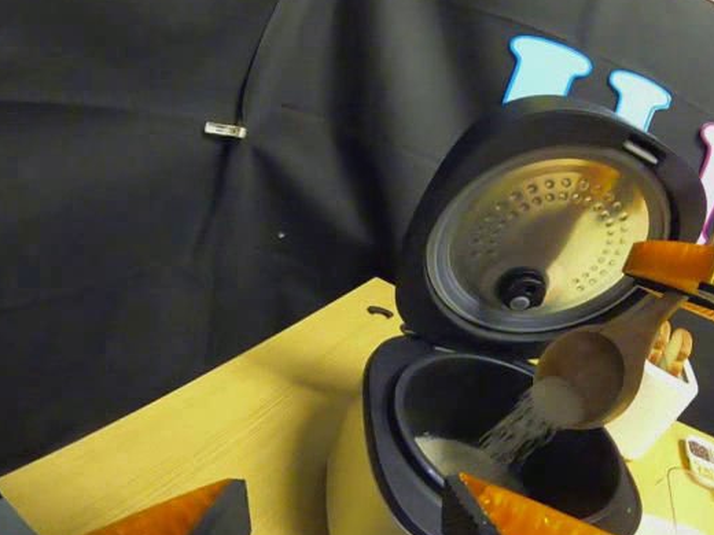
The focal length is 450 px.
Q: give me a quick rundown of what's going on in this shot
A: A brown scoop is tipping white grains into a rice cooker with its lid up. The cooker sits on a pale table in front of a black curtain, with a white container behind the scoop. Orange gripper fingers show at the bottom edge and another orange one is at the right by the scoop.
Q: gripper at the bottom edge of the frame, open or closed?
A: It's open, with its two orange fingers well apart.
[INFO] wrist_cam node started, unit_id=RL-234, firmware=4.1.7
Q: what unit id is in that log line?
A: The unit id is RL-234.
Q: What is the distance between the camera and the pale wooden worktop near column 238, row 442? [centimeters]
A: The pale wooden worktop near column 238, row 442 lies at roughly 38.0 cm from the camera.
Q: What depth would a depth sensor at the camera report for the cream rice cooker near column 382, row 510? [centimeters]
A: Along the camera's viewing axis, the cream rice cooker near column 382, row 510 is 20.9 cm out.
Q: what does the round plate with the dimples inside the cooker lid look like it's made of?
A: It looks like shiny metal.
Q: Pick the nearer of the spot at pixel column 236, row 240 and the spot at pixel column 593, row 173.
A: Between the spot at pixel column 236, row 240 and the spot at pixel column 593, row 173, the one that comes first in depth is the spot at pixel column 593, row 173.
